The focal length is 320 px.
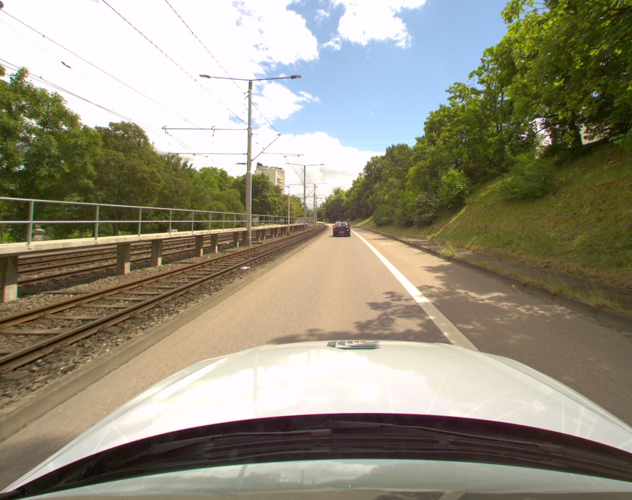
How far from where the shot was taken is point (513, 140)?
1835 cm

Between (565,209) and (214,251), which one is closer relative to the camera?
(565,209)

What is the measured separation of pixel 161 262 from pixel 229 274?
359 centimetres

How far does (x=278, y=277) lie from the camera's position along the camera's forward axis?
9.05 meters

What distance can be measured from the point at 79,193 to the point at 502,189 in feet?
96.7

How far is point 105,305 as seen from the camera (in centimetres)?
668

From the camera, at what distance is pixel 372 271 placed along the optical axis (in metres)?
9.46

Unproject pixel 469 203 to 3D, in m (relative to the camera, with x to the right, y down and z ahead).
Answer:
(11.09, -3.26, 21.85)

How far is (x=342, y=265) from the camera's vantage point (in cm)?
1128

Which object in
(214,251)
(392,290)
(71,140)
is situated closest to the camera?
(392,290)

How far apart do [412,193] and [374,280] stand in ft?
92.6

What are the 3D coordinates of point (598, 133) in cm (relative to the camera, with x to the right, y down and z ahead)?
(654, -263, 656)

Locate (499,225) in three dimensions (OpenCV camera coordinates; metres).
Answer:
(8.39, -1.08, 13.78)

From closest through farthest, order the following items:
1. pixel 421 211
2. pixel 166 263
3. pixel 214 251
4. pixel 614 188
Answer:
pixel 614 188 → pixel 166 263 → pixel 214 251 → pixel 421 211

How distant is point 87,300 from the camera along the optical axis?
695 centimetres

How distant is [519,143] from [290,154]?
14324 mm

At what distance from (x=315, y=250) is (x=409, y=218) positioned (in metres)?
16.3

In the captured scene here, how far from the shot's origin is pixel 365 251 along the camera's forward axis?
15.7 meters

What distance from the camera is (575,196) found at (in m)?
10.8

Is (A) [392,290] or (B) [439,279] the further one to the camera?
(B) [439,279]

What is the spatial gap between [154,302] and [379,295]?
4333 millimetres

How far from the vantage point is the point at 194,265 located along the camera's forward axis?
37.4 ft

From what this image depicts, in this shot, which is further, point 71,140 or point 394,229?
point 394,229
